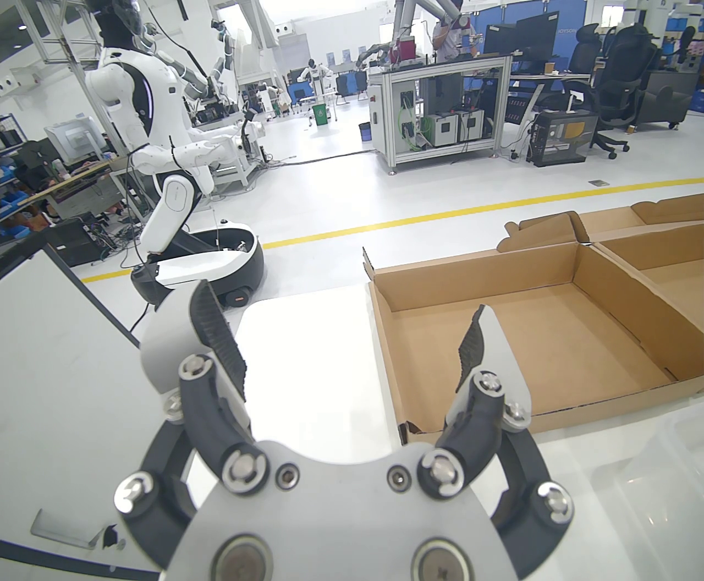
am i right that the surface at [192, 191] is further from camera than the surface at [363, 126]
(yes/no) No.
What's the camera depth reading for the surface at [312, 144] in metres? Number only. 4.31
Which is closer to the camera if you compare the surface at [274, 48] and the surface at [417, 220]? surface at [417, 220]
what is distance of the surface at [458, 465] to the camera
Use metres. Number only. 0.06
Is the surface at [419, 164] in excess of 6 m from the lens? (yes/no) No.
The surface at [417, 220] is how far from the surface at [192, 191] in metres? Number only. 1.54
